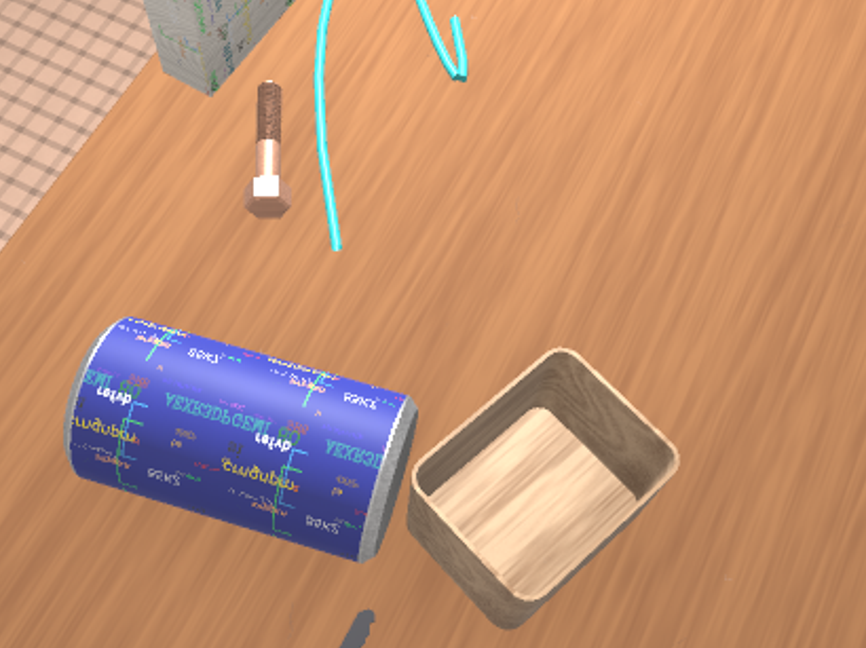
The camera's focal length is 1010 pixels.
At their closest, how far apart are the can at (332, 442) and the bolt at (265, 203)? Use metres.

0.08

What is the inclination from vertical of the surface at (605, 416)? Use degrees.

0

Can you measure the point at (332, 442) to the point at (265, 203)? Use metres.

0.15

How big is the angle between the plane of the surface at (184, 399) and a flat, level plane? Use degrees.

6

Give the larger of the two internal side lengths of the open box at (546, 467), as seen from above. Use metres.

0.08

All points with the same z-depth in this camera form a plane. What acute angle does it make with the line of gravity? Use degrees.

63

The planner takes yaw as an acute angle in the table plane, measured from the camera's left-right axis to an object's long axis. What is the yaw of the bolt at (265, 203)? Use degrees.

87

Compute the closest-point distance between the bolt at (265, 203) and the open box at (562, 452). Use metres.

0.14

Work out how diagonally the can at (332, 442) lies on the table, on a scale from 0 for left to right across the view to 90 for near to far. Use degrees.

16

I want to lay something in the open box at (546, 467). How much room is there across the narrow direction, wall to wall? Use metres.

0.06

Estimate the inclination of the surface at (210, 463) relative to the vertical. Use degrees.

51

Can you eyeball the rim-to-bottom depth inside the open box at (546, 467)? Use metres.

0.06

